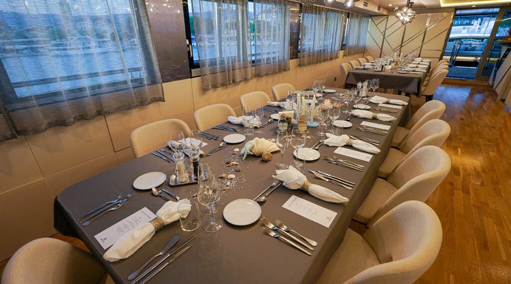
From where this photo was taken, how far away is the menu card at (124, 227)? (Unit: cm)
83.0 centimeters

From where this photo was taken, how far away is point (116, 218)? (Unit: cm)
86.3 centimeters

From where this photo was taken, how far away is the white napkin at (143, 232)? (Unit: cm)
77.4 centimeters

